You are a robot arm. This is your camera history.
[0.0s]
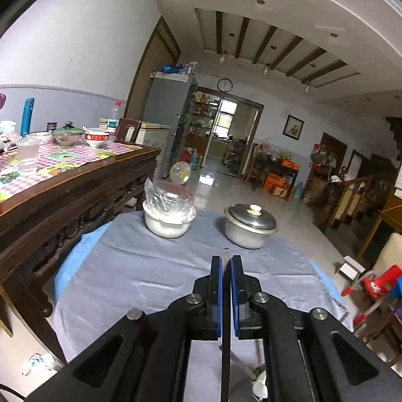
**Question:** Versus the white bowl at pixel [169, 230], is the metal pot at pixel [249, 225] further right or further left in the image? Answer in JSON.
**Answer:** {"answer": "right"}

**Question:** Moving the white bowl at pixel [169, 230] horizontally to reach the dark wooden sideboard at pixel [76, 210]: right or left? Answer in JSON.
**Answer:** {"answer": "left"}

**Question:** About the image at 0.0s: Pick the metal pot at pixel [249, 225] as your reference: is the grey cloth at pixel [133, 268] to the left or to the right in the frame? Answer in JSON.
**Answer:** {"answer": "left"}

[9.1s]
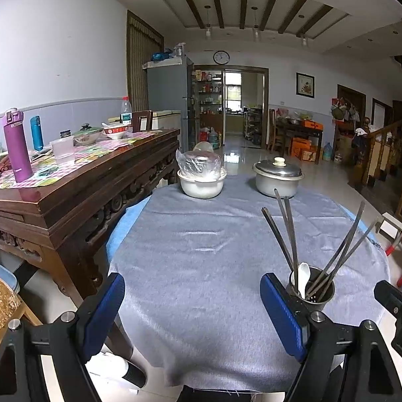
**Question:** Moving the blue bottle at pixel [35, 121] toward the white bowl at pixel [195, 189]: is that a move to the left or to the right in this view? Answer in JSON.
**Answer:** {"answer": "right"}

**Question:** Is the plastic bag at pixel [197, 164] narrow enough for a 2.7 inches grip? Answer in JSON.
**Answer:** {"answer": false}

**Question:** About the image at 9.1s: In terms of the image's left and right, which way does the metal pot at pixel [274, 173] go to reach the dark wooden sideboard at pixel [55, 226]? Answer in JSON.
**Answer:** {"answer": "left"}

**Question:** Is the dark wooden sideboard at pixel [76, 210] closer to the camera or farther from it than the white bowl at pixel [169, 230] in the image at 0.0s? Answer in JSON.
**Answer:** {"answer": "closer"}

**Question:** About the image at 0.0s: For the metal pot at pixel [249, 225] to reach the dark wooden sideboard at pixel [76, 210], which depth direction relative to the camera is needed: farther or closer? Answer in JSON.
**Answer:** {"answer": "closer"}

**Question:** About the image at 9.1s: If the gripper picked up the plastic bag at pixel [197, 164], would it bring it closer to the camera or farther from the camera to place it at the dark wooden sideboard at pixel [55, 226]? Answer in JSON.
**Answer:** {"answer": "closer"}

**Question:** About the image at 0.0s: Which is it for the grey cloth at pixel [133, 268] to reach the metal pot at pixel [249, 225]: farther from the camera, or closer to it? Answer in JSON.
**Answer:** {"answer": "farther"}

